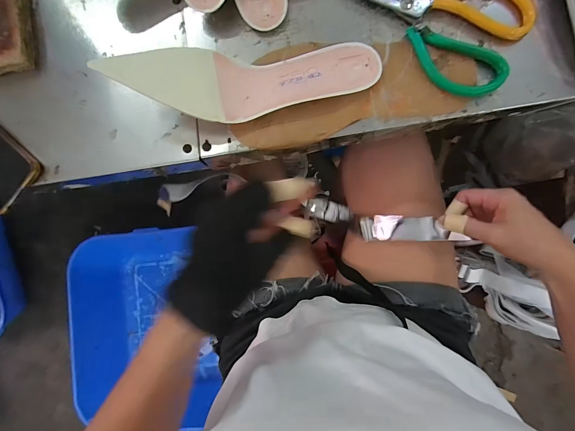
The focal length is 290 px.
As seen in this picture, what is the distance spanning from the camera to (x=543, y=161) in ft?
2.68

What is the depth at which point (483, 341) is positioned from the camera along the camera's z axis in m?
1.00

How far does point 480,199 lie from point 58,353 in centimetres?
143.6

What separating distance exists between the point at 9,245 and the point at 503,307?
4.700ft

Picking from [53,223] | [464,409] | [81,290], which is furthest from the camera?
[53,223]

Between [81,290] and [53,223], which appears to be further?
[53,223]

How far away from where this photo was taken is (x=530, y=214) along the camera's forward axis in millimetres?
304

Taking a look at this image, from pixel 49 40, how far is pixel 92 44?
0.179 ft

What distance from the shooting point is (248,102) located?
31.0 centimetres

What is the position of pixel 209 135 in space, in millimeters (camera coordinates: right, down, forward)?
(-87, -89, 329)

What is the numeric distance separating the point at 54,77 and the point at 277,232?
33.4cm

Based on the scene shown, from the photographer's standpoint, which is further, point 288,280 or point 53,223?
point 53,223

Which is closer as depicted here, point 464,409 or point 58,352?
point 464,409

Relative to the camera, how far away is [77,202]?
3.698 ft

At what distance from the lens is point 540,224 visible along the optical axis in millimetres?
300

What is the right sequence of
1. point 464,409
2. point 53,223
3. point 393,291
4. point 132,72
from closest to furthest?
point 464,409
point 132,72
point 393,291
point 53,223

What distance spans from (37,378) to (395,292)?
1391 millimetres

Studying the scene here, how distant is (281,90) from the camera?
1.001ft

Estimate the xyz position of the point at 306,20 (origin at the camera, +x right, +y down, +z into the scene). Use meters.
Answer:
(0.020, -0.211, 0.319)

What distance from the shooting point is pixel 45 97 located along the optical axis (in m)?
0.34

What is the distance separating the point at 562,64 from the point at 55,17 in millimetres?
564

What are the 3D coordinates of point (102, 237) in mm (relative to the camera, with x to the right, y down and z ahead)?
(-587, 69, 933)

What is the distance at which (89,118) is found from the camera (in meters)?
0.34
